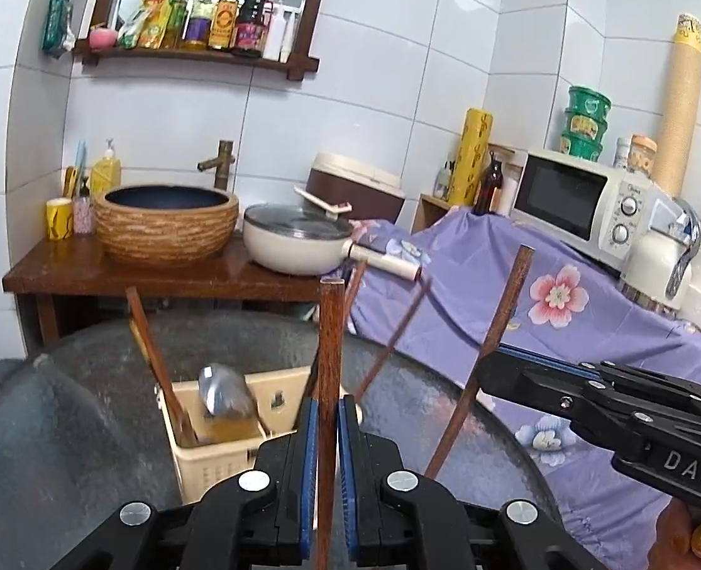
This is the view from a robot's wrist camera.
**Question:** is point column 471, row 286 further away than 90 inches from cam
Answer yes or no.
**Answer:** No

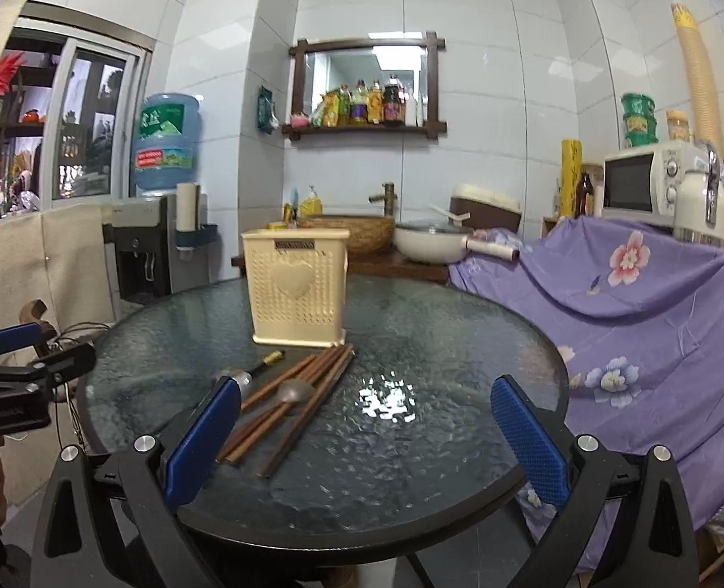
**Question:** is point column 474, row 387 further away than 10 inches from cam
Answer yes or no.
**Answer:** Yes

